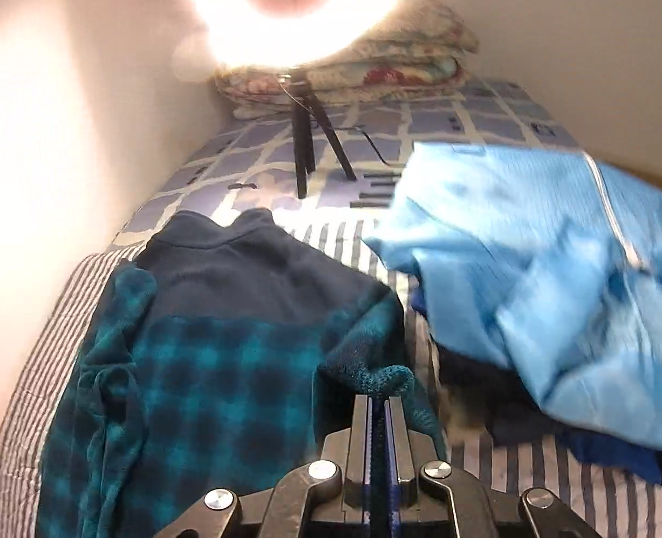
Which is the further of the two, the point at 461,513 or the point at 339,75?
the point at 339,75

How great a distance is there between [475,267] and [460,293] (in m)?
0.02

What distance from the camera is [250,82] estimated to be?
35.02 inches

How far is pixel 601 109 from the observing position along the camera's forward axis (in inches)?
39.14

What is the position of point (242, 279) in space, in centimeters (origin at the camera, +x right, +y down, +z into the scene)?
(-9.3, 0.9, 34.1)

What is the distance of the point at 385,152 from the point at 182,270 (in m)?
0.39

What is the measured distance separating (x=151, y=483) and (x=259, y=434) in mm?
109

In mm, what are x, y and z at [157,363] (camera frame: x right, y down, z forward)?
(-170, 84, 281)

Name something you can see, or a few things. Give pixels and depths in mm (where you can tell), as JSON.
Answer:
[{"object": "ring light", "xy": [293, 0]}, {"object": "small tripod", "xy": [306, 141], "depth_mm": 485}, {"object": "light blue garment", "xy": [585, 287]}]

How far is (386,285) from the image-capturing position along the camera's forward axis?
305mm

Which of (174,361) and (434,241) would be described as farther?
(174,361)

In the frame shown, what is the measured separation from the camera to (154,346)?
29.7 centimetres

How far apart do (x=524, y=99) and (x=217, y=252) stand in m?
0.95

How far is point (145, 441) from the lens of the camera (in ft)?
0.75

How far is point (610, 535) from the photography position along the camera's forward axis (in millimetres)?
102

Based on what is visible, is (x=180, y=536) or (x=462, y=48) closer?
(x=180, y=536)

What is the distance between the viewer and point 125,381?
27.0 centimetres

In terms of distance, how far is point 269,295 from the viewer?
31.6cm
